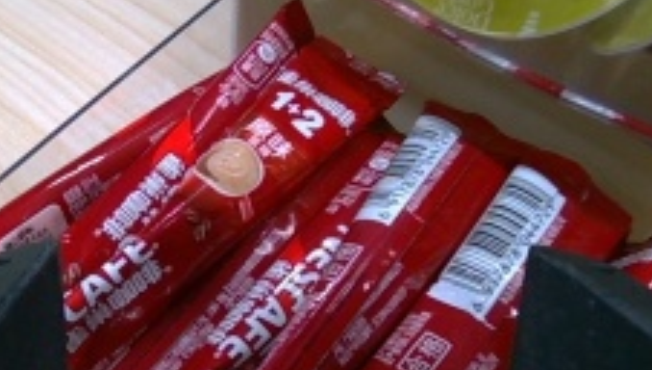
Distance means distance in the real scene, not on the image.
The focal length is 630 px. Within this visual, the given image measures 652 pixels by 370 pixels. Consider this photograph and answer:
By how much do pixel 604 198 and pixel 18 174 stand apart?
0.600 feet

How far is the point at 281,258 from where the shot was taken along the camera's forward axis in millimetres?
132

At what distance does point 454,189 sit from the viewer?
0.133m

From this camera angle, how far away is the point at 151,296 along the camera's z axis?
11.9 cm

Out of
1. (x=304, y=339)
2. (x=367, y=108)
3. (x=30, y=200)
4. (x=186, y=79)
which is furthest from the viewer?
(x=186, y=79)

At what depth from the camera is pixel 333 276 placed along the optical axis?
0.379ft

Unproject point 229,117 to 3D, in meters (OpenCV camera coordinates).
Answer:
(-0.023, -0.016, 0.145)

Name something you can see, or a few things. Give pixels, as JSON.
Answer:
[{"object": "clear tray", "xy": [93, 102]}]

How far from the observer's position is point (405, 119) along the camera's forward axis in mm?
163

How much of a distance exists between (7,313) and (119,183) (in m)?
0.068

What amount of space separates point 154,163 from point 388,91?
0.196 feet

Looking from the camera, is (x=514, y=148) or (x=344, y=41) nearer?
(x=514, y=148)

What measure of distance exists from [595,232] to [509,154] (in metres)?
0.023

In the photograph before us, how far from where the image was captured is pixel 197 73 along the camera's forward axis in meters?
0.259

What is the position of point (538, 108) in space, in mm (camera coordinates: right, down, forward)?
(42, -15, 137)

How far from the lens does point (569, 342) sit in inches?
3.31

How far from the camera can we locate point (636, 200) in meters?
0.137

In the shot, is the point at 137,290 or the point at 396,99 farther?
the point at 396,99
